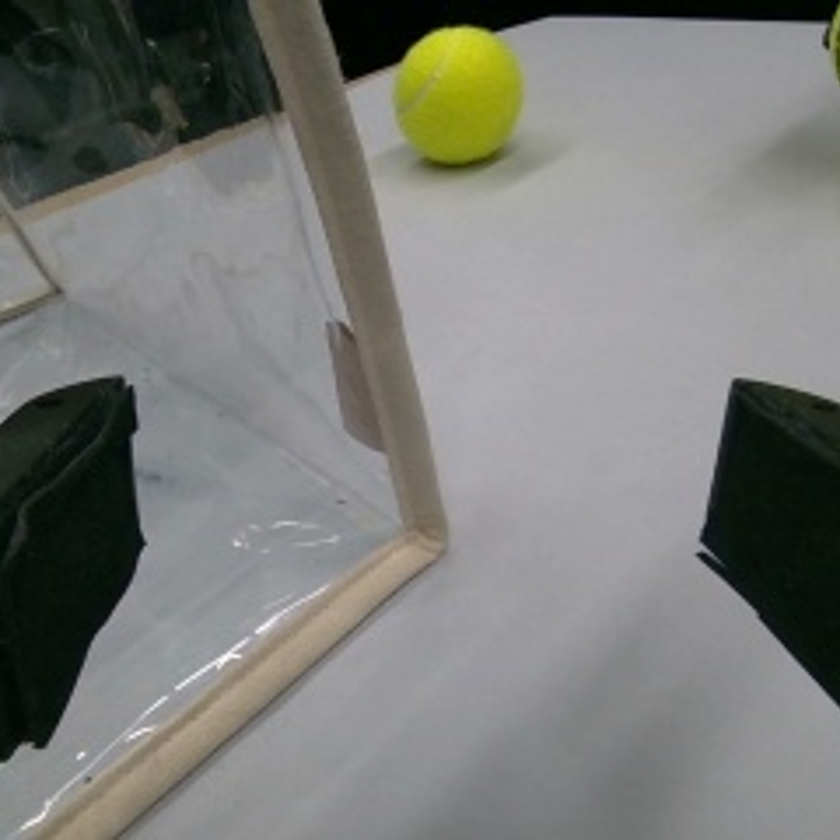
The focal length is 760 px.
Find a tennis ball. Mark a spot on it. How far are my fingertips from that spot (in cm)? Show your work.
Where the fingertips would meet: at (439, 434), depth ≈ 11.2 cm
Tennis ball: at (456, 96), depth ≈ 37.3 cm
Ahead = object depth − fingertip depth = 37.3 − 11.2 = 26.1 cm
Right of the fingertips ≈ 3.2 cm
Down from the fingertips ≈ -16.2 cm
Distance = √(ahead² + right² + down²) = √(26.1² + 3.2² + (-16.2)²) = 30.9 cm
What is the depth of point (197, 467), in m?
0.238
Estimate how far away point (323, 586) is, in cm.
19.3
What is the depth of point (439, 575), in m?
0.191
